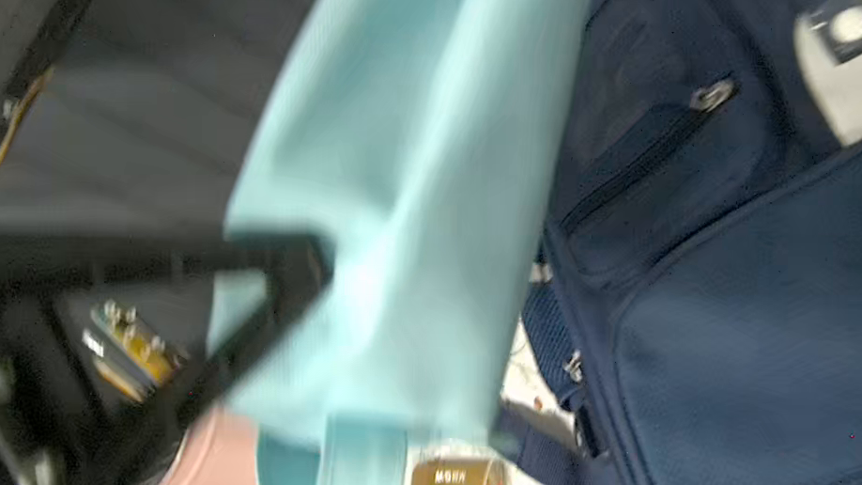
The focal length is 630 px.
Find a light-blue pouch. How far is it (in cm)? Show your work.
Position in the image: (400, 160)
Endpoints: (266, 111), (549, 181)
Size in the image = √((549 - 266)² + (181 - 111)²) = 292 px
True size ≈ 8.3 cm
Depth = focal length · true size / size in the image = 630 · 8.3 / 292 = 17.9 cm
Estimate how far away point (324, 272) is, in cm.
16.2
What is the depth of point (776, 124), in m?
0.266
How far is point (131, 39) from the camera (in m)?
0.549
